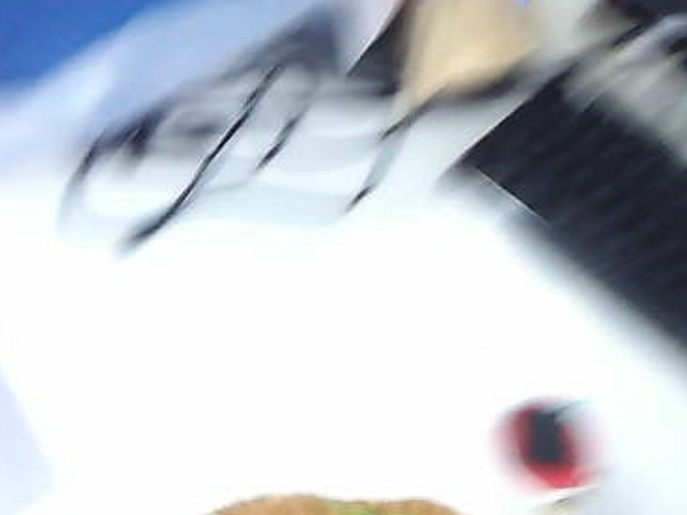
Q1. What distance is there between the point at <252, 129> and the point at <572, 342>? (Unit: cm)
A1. The distance is about 27.7 centimetres.

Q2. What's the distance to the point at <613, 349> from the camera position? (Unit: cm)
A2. That's 51.2 centimetres.

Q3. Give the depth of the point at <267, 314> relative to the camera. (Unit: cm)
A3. It's 54.4 centimetres away.

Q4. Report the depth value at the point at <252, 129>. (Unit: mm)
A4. Maybe 628 millimetres.

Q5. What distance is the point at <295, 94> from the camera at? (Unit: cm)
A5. It's roughly 64.5 centimetres from the lens.

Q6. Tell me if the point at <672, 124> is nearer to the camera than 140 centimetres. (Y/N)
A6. Y

